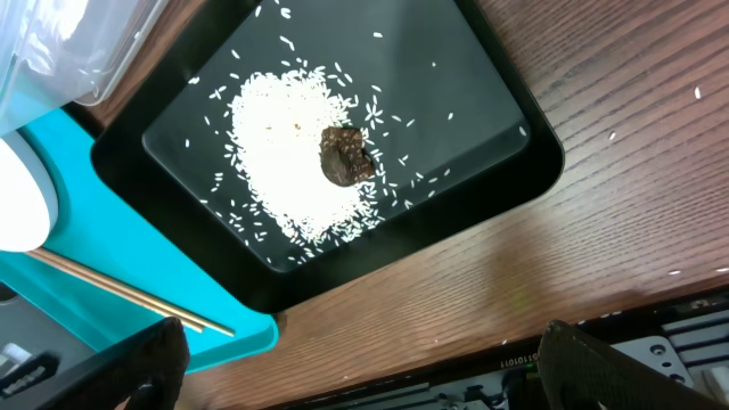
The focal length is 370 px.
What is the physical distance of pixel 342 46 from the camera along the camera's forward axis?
0.22 meters

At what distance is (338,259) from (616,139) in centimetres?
21.1

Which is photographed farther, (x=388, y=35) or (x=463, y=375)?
(x=463, y=375)

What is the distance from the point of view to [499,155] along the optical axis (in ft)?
0.79

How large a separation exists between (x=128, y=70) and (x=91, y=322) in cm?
38.2

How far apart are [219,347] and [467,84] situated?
404 mm

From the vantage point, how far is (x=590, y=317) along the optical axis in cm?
30.0

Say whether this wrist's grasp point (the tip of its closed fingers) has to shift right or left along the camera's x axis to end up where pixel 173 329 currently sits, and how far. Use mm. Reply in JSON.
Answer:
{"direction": "left", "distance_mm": 45}

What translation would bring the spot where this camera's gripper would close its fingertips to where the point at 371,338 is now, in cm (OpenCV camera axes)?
(1.1, 10.3, 28.3)

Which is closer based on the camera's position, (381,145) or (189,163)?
(381,145)

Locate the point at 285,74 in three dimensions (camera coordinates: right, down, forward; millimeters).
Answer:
(-49, -83, 238)

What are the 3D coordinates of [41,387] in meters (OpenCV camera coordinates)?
(-0.053, 0.030, 0.061)

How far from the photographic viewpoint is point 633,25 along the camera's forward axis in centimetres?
18.8

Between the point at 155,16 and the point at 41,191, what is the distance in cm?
21.0

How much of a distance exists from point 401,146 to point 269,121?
0.09 metres

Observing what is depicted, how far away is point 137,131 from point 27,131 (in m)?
0.12

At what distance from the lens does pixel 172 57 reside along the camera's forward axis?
0.22 m

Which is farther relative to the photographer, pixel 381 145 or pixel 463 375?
pixel 463 375

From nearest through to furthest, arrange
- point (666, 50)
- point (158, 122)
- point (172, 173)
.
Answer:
1. point (666, 50)
2. point (158, 122)
3. point (172, 173)

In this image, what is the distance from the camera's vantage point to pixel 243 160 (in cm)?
28.3

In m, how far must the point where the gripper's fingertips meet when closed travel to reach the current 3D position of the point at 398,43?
0.18

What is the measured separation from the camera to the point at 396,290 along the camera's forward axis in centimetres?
33.2

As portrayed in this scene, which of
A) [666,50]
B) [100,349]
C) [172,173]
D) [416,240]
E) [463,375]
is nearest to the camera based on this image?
[666,50]

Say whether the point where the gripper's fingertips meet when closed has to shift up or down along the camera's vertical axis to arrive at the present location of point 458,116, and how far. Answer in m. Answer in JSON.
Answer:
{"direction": "up", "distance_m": 0.089}

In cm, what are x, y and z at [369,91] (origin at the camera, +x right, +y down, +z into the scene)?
(0.5, -7.0, 23.3)

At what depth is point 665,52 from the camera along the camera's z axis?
7.52 inches

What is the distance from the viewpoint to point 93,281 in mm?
413
